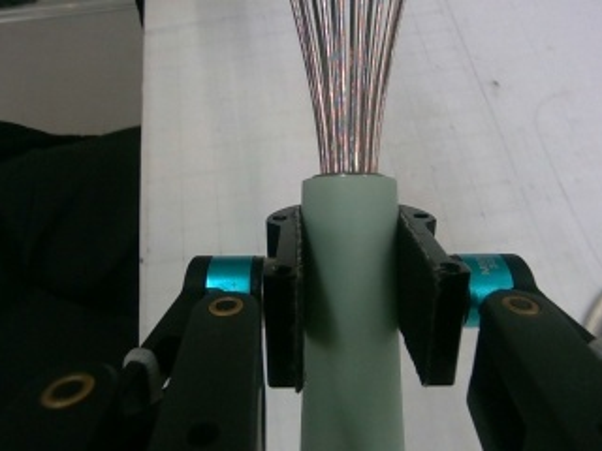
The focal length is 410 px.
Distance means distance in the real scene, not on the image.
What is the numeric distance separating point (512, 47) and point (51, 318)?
1.428ft

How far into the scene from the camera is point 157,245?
0.850 feet

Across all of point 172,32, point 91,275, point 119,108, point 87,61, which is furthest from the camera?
point 87,61

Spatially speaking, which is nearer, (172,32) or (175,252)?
(175,252)

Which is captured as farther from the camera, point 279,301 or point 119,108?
point 119,108

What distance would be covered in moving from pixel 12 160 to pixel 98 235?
129 mm

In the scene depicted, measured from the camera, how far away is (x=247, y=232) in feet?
0.851

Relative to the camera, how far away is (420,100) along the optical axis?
0.957ft

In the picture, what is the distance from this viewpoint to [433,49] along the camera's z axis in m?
0.309

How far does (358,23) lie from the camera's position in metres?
0.097

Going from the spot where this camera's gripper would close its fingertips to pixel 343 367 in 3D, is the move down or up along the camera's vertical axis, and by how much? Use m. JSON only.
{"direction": "down", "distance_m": 0.021}

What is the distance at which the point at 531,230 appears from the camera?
0.823ft

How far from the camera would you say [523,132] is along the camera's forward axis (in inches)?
10.93

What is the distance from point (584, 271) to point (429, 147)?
0.393 feet

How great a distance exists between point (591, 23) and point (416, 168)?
0.638ft

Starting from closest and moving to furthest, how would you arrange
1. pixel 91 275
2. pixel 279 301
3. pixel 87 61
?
1. pixel 279 301
2. pixel 91 275
3. pixel 87 61

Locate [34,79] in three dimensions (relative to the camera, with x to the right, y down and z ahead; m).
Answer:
(-0.737, -0.404, 1.130)

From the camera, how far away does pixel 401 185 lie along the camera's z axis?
266 mm

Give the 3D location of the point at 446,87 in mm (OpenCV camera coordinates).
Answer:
(106, -100, 295)

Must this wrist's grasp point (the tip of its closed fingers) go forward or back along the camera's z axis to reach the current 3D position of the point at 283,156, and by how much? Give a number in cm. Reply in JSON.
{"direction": "forward", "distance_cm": 16.7}

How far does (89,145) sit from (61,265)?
13.6cm

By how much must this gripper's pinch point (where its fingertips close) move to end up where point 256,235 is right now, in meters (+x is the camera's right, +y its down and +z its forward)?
(-0.037, 0.000, 0.146)

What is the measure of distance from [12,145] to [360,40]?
18.19 inches

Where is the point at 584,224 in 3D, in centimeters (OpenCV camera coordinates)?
(17.6, -0.1, 25.1)

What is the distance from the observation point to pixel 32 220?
0.385 metres

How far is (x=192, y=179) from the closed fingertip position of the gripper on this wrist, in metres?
0.187
